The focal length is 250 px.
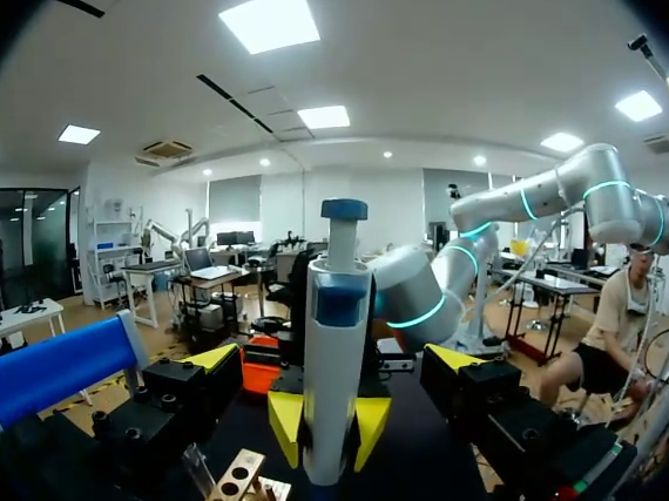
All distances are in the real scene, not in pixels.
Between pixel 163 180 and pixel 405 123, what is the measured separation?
5102 mm

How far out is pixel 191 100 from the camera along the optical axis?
6.694 feet

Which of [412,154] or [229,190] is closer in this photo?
[412,154]

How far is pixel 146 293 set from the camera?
3.668 metres

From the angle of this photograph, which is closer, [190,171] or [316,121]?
[316,121]

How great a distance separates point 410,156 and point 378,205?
1305mm

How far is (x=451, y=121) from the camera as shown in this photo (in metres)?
2.742

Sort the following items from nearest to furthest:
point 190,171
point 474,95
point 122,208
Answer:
point 474,95
point 122,208
point 190,171

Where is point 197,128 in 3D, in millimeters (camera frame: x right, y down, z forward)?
(-1891, -1720, 2791)

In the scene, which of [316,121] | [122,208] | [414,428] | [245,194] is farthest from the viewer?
[245,194]

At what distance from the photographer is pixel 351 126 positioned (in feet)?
10.590

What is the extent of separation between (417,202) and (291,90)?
12.041 feet

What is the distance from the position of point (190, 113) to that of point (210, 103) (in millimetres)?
353

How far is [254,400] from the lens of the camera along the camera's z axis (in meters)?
0.465

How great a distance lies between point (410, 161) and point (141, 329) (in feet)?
17.314

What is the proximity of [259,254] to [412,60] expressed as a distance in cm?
448.4

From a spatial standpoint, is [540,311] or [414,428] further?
[540,311]

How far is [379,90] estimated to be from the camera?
7.327 feet

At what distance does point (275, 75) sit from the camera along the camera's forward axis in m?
1.900

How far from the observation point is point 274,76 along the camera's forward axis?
6.297 ft

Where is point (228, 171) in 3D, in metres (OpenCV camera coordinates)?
(-2.364, -1.775, 5.027)

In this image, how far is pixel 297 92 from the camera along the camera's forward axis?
226.5cm

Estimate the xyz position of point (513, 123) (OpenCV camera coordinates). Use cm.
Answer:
(235.8, -168.4, 233.0)
